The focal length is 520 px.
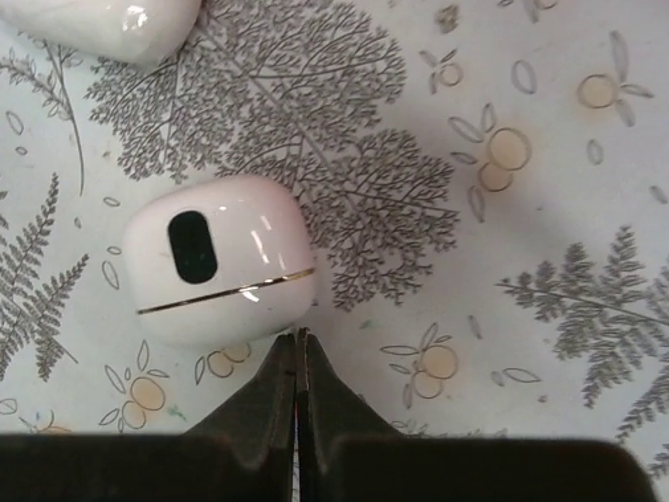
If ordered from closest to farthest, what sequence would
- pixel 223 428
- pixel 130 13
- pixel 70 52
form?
pixel 223 428 → pixel 130 13 → pixel 70 52

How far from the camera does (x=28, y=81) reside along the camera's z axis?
0.164m

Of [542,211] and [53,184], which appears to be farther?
[53,184]

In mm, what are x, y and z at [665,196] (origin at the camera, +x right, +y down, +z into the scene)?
(81, -13, 132)

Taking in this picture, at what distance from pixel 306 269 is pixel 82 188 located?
84 mm

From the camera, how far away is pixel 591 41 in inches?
5.21

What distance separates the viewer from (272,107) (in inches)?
5.88

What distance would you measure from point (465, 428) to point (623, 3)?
0.376ft

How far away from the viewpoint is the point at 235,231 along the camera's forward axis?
129 mm

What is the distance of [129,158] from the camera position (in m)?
0.160

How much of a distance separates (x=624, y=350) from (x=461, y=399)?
43 mm

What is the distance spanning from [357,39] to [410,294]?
7.1 cm

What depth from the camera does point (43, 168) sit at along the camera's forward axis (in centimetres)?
16.6

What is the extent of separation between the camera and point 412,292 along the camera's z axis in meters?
0.146

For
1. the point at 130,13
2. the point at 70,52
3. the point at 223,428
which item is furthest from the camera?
the point at 70,52

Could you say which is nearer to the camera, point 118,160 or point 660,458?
point 660,458

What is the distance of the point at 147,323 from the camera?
13.8 cm

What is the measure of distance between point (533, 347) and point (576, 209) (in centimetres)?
3.8

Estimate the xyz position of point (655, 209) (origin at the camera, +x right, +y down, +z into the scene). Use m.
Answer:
(0.079, -0.010, 0.133)

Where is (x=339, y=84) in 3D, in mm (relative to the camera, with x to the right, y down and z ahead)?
(1, -45, 145)

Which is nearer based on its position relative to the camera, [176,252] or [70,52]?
[176,252]

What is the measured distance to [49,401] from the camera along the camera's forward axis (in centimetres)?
17.5

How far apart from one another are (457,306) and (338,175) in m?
0.049
